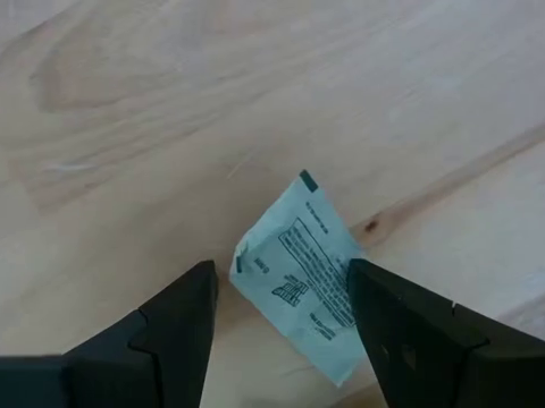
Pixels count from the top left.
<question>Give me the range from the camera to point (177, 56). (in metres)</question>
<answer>0.097 metres</answer>
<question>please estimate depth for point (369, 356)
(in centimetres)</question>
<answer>9.5 centimetres</answer>
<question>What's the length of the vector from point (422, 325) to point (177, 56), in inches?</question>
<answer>3.4 inches</answer>
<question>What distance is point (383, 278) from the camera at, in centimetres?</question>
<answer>9.2 centimetres</answer>
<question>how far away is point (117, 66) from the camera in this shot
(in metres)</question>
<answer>0.096 metres</answer>
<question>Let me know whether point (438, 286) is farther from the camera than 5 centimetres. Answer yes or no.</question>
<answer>yes</answer>
